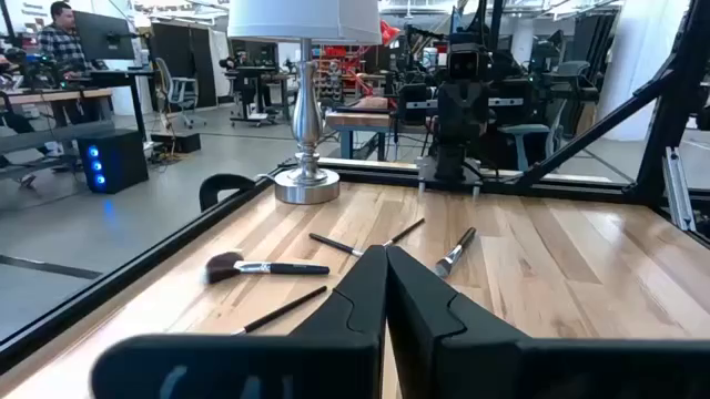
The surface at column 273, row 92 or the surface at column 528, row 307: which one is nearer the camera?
The surface at column 528, row 307.
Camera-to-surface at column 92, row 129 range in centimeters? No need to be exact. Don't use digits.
Three hundred fifteen centimetres.
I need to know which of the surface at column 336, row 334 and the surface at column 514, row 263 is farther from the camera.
The surface at column 514, row 263.
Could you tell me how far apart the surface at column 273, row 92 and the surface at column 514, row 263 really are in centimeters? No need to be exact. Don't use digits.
Five hundred twenty-two centimetres.
